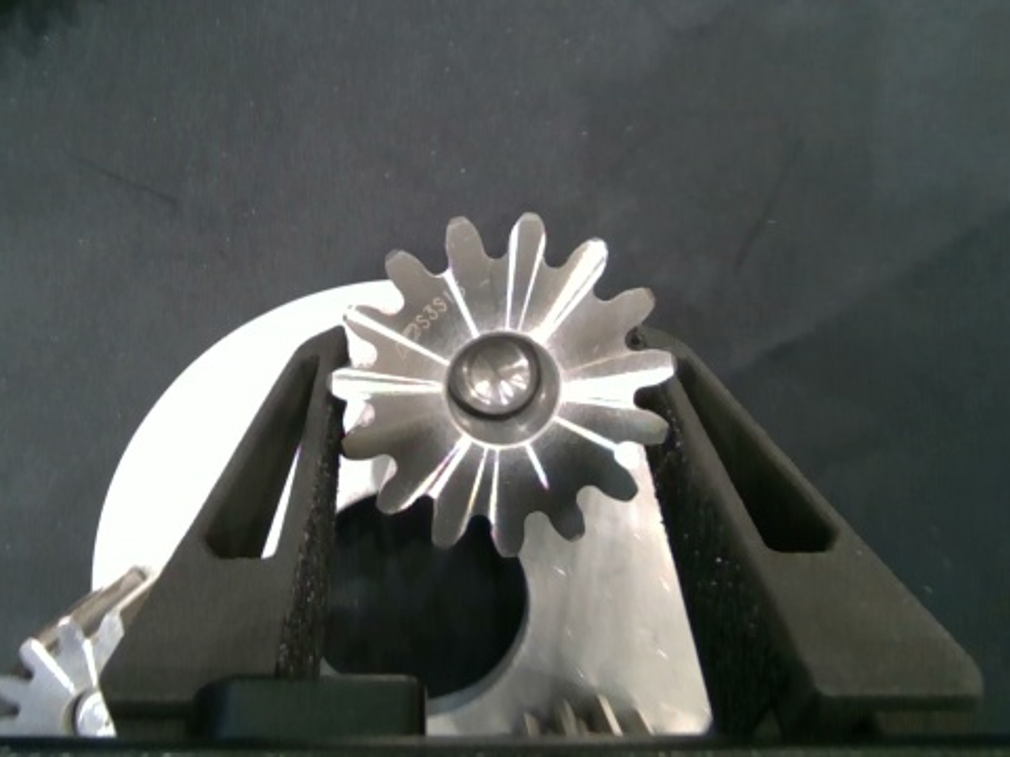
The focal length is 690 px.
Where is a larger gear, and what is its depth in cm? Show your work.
Location: (495, 377)
Endpoints: (458, 220), (538, 510)
Size in pixels = √((538 − 458)² + (510 − 220)²) = 301 px
Real size ≈ 4.4 cm
Distance = focal length × real size ÷ size in pixels = 690 × 4.4 ÷ 301 = 10.1 cm
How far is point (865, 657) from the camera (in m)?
0.065
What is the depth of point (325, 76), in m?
0.147
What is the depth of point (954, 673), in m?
0.064
